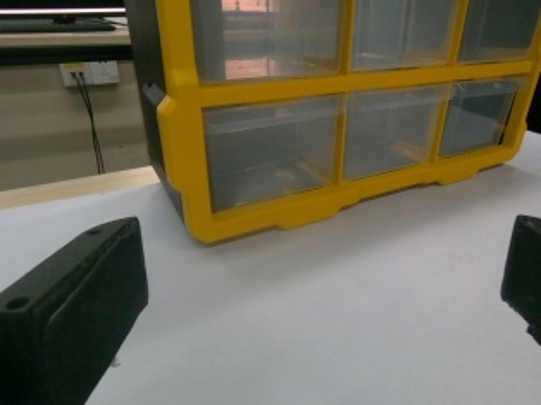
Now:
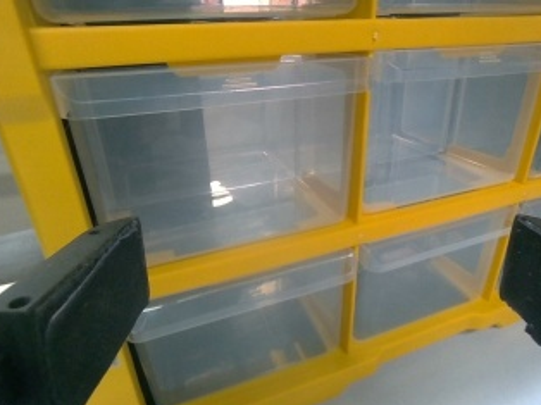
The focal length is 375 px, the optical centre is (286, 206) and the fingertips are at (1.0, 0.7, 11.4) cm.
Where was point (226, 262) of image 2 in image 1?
[262, 87]
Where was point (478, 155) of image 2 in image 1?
[422, 54]
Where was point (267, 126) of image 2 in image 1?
out of view
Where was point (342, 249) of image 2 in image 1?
[336, 92]
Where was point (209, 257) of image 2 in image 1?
[251, 83]
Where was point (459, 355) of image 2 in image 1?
[412, 201]
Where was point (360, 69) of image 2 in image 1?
out of view
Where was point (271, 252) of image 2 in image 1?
[291, 85]
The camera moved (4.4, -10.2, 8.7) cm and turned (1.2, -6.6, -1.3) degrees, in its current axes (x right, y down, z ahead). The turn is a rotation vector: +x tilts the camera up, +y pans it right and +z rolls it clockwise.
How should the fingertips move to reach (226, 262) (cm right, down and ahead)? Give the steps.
Same point in image 1: (262, 87)
Lens distortion: small
Corrected for the turn = (262, 87) rotated by (-1.2, 6.6, 1.3) degrees = (308, 96)
Shift in y = 96 − 262 = -166 px
Pixels from centre = 96 − 206 = -110 px
Depth = (focal length × move down − pixels from centre × move ahead) / shift = (375 × (-10.2) − (-110) × 8.7) / (-166) = (-3825 − (-957)) / (-166) = -2868 / (-166) = 17.3 cm
Right of the camera = (x − centre x) × depth / focal length = (226 − 286) × 17.3 / 375 = -2.8 cm
Down from the camera = (y − centre y) × depth / focal length = (262 − 206) × 17.3 / 375 = 2.6 cm
Offset = (right, down, depth) − fingertips = (-2.8, 2.6, 17.3) − (1.0, 0.7, 11.4) = (-3.8, 1.9, 5.9) cm
Between the fingers? no
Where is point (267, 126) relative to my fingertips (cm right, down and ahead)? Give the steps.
Same point in image 1: out of view, so can't triangulate
Estimated depth ≈ 15.7 cm
Right of the camera = (x − centre x) × depth / focal length = (267 − 286) × 15.7 / 375 = -0.8 cm
Down from the camera = (y − centre y) × depth / focal length = (126 − 206) × 15.7 / 375 = -3.3 cm
Offset = (right, down, depth) − fingertips = (-0.8, -3.3, 15.7) − (1.0, 0.7, 11.4) = (-1.8, -4.0, 4.3) cm
Between the fingers? no
